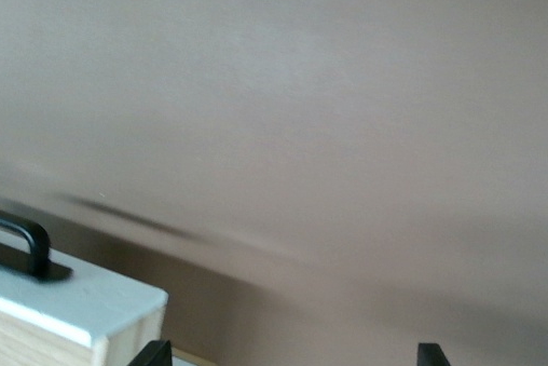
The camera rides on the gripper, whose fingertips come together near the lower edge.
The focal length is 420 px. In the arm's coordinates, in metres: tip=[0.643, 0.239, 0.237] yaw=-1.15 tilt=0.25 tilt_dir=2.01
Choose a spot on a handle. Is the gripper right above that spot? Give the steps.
Handle: at (17, 225)
Going straight down, the gripper lands at: (375, 231)
Error right in the picture ~ -0.235 m
Error up in the picture ~ 0.028 m
Picture right, in the arm's axes = (cos(yaw), sin(yaw)) = (cos(-1.15), sin(-1.15)) = (0.408, -0.913)
Picture up, in the arm's axes = (-sin(yaw), cos(yaw)) = (0.913, 0.408)
Move = error right * picture right + error up * picture up = -0.235 * (0.408, -0.913) + 0.028 * (0.913, 0.408) = (-0.070, 0.226) m
Target = tip + move = (0.643, 0.239) + (-0.070, 0.226) = (0.573, 0.465) m
Length of the move = sqrt((-0.070)**2 + 0.226**2) = 0.237 m
Lined up (within 0.02 m)? 0.237 >= 0.02, so no
